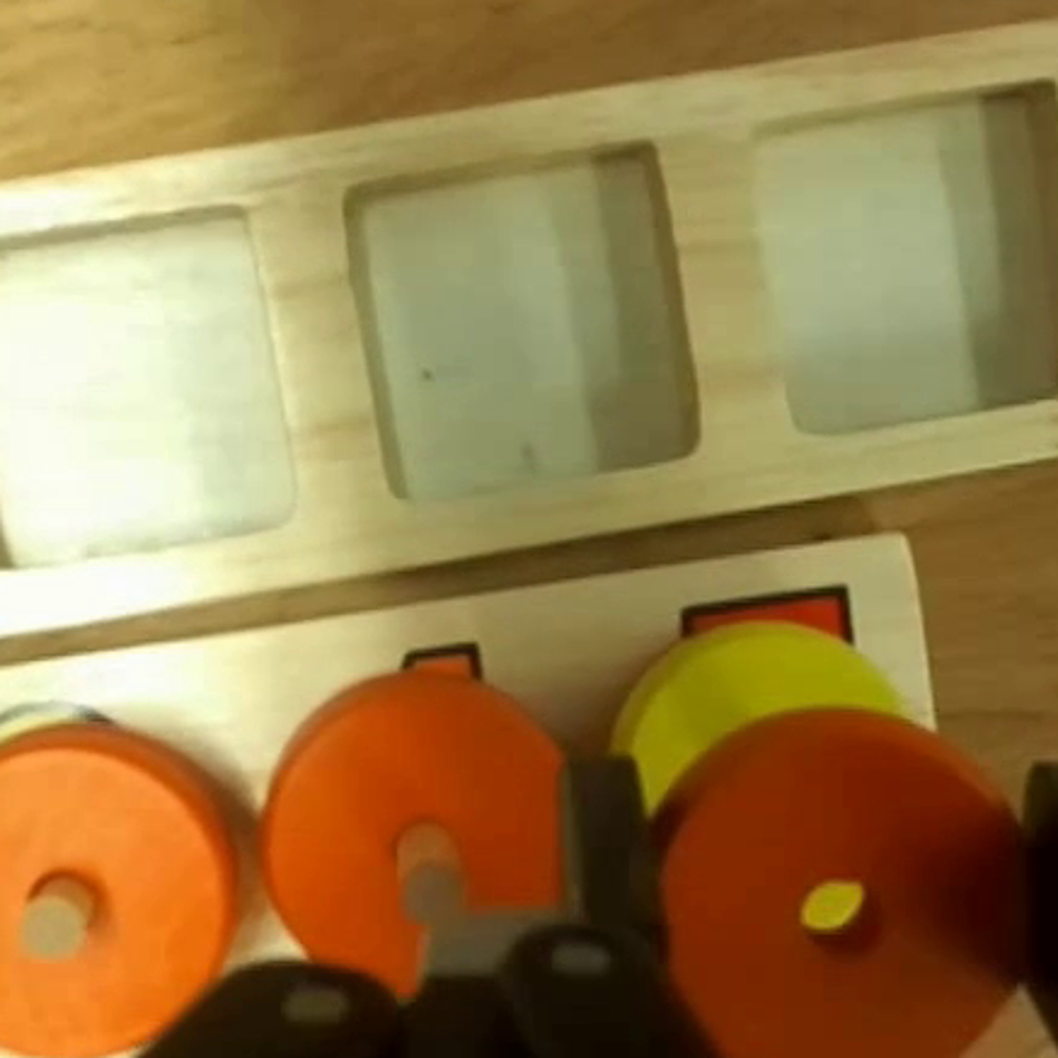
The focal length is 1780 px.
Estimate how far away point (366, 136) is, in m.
0.212
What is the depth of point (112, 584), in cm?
21.3
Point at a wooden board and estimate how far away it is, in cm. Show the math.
Position in the image: (529, 323)
Edges: (253, 146), (322, 579)
Apparent size = √((322 − 253)² + (579 − 146)²) = 438 px
Physical size ≈ 5.2 cm
Distance from the camera = focal length × physical size ÷ apparent size = 1780 × 5.2 ÷ 438 = 21.1 cm
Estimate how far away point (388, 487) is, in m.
0.216
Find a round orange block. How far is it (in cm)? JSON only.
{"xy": [841, 843], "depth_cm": 15.9}
